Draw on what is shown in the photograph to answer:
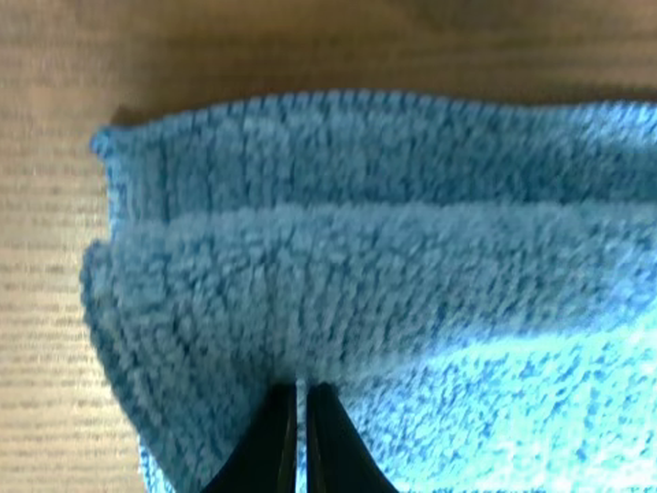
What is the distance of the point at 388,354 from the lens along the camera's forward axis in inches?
3.61

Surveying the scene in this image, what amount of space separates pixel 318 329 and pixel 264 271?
0.052 ft

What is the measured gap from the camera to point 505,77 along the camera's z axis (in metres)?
0.081

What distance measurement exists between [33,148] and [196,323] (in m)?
0.043

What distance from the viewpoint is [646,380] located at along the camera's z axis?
0.335 ft

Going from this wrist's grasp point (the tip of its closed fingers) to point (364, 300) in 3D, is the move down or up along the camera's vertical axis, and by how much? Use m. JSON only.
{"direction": "up", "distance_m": 0.023}

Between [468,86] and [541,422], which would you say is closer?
[468,86]

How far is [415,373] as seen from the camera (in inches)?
3.72

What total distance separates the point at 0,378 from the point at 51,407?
1.2cm

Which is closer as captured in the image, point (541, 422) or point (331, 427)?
point (331, 427)

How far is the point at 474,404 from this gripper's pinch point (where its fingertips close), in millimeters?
39

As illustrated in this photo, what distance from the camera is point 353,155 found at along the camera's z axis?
3.21 inches

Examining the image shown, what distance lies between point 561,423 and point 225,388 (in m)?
0.076

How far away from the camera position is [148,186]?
81 millimetres

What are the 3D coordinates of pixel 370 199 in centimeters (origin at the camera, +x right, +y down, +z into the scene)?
(0.8, -0.9, 8.5)

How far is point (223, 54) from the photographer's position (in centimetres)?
7.5

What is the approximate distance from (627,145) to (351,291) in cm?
5.8

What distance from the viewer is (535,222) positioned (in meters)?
0.088

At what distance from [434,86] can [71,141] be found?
6.6 cm

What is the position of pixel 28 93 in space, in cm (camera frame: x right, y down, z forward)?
(-5.2, -2.6, 7.3)

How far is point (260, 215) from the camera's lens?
83 millimetres

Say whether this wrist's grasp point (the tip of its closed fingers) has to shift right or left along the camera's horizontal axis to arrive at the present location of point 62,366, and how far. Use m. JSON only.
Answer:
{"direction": "left", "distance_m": 0.050}

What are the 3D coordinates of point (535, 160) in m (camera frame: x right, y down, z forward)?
(0.038, -0.016, 0.085)

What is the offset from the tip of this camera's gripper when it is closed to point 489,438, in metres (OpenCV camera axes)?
(0.044, 0.010, 0.008)

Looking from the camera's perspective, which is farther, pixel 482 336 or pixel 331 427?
pixel 482 336
